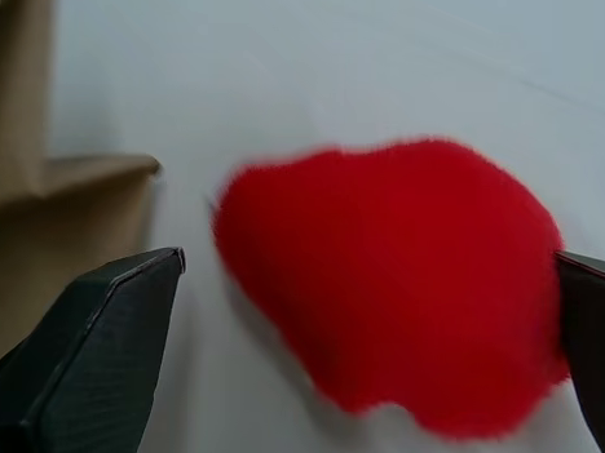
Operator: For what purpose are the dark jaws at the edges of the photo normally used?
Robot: Gripping and holding objects
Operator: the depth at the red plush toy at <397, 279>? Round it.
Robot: About 0.09 metres
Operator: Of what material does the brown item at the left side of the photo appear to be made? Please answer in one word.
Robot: Paper
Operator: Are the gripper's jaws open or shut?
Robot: Open
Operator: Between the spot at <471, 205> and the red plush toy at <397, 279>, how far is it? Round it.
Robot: About 0.02 metres
